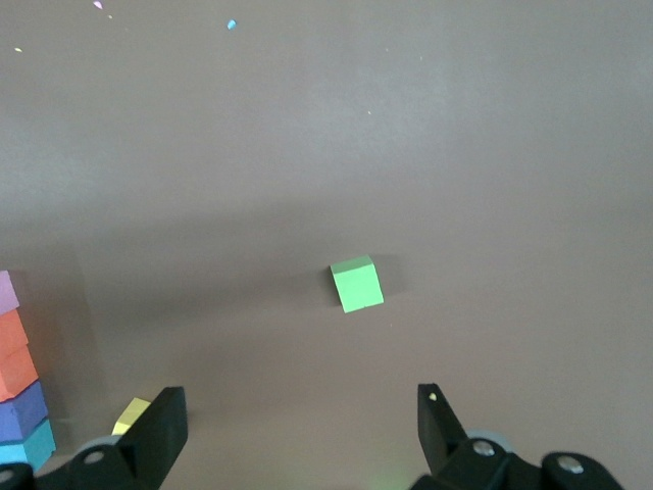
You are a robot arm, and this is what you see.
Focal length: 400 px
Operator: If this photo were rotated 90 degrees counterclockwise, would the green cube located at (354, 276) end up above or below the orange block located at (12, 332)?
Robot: above
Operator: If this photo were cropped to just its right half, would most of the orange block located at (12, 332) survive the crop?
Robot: no
